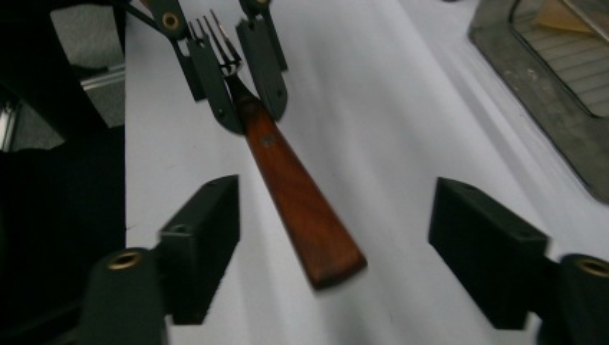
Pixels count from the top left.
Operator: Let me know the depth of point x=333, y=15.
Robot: about 26 centimeters
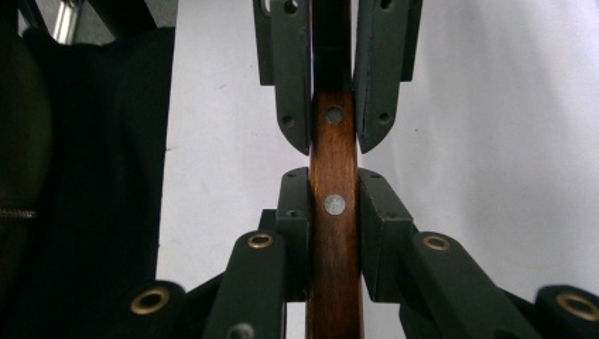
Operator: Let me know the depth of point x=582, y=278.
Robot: about 12 centimeters
